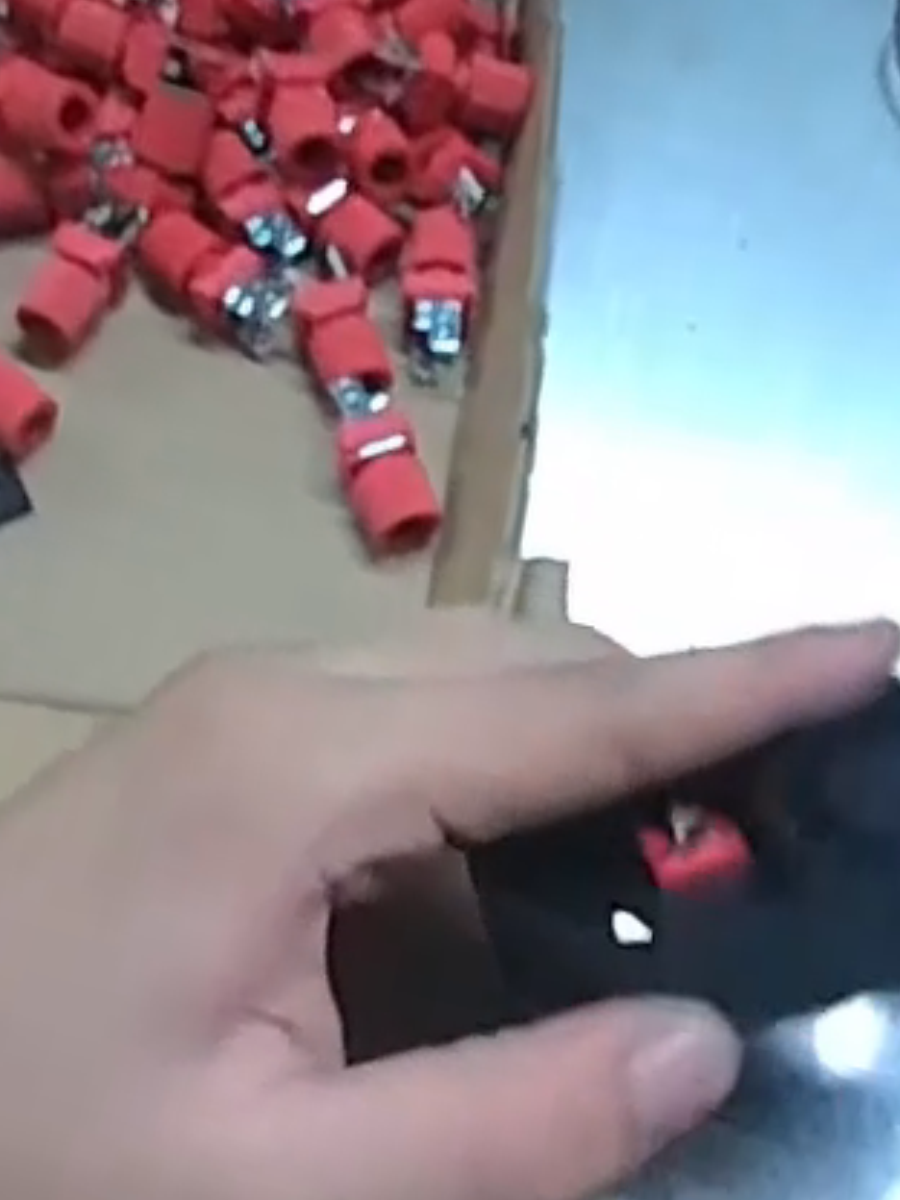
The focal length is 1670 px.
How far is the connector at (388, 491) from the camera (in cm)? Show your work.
Edges: (362, 417), (409, 551)
Physical size ≈ 2.7 cm
Size in pixels = √((409 − 362)² + (551 − 417)²) = 142 px
Distance = focal length × physical size / size in pixels = 1670 × 2.7 / 142 = 31.8 cm
